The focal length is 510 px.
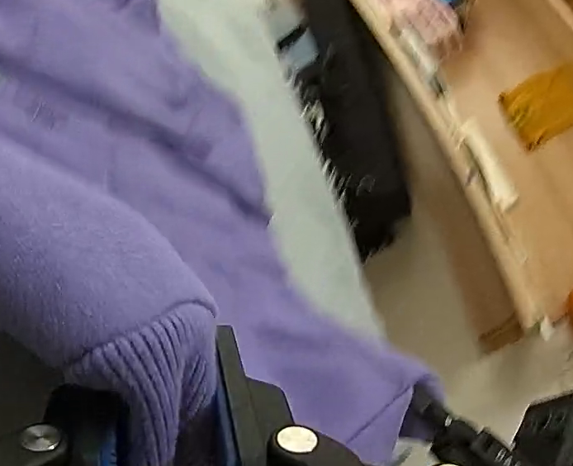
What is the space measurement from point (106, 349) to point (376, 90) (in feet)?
4.64

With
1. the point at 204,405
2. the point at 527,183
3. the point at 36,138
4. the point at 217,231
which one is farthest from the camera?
the point at 527,183

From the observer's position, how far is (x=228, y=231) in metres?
0.47

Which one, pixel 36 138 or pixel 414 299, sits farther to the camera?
pixel 414 299

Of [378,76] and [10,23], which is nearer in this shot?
[10,23]

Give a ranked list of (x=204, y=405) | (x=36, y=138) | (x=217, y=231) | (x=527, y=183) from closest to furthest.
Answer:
(x=204, y=405) → (x=36, y=138) → (x=217, y=231) → (x=527, y=183)

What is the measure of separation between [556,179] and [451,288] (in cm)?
43.5

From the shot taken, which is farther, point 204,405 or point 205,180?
point 205,180

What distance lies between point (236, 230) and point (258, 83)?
431 mm

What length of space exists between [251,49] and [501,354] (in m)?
1.00

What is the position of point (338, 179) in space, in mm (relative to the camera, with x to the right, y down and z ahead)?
(140, -140, 1356)

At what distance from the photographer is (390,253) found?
1.50 metres

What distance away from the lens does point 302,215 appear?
710mm

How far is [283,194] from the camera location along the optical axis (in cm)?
67.8

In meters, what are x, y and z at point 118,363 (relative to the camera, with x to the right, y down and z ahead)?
(-0.028, 0.023, 0.082)

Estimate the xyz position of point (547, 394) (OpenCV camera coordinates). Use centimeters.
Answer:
(74.2, 43.2, 121.9)

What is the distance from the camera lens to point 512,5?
4.576ft

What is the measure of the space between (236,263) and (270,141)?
0.33 meters

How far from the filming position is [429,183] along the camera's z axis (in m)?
1.44

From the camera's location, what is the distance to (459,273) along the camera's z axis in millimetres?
1364

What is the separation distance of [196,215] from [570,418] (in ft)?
1.16

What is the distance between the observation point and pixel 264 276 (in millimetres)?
477

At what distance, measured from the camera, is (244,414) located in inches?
3.52
